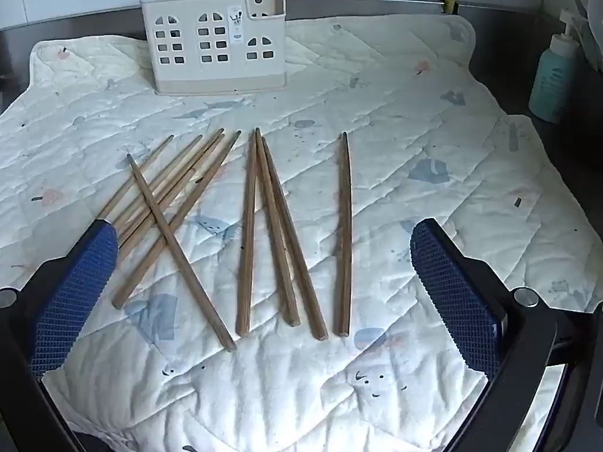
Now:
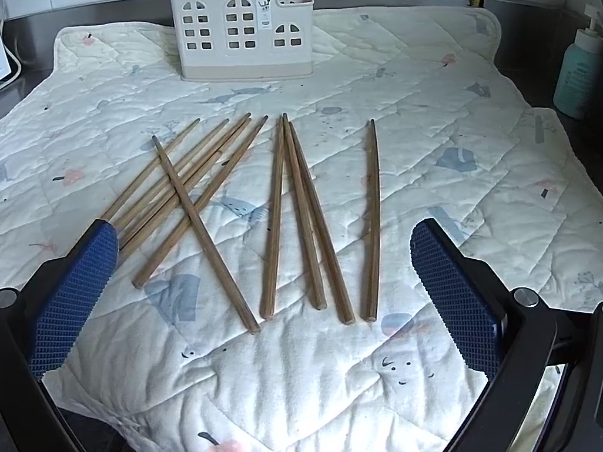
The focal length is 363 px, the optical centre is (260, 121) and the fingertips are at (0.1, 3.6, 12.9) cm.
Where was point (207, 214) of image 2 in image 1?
[182, 233]
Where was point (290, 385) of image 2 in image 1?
[267, 400]
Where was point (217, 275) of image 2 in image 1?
[194, 294]
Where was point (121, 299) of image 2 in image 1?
[103, 319]
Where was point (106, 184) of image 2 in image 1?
[84, 203]
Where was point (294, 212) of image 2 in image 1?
[268, 229]
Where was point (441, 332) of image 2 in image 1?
[414, 346]
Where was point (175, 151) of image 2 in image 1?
[150, 169]
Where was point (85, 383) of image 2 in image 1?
[73, 402]
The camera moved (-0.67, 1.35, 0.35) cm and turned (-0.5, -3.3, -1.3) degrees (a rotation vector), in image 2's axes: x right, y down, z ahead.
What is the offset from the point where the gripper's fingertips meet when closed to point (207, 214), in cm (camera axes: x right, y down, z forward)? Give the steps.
In image 1: (182, 233)
Lens distortion: too large to triangulate
Depth by eye ≈ 28.9 cm
Right of the camera ≈ -4.4 cm
Down from the camera ≈ 7.6 cm
From the fingertips = (right, down, depth) − fingertips = (-4.4, 7.6, 28.9) − (0.1, 3.6, 12.9) = (-4.5, 4.0, 16.0) cm
Between the fingers? no
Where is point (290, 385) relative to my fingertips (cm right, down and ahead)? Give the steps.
In image 1: (267, 400)
Lens distortion: too large to triangulate
Depth by eye ≈ 16.0 cm
Right of the camera ≈ 1.6 cm
Down from the camera ≈ 14.5 cm
From the fingertips = (right, down, depth) − fingertips = (1.6, 14.5, 16.0) − (0.1, 3.6, 12.9) = (1.5, 10.9, 3.1) cm
Between the fingers? no
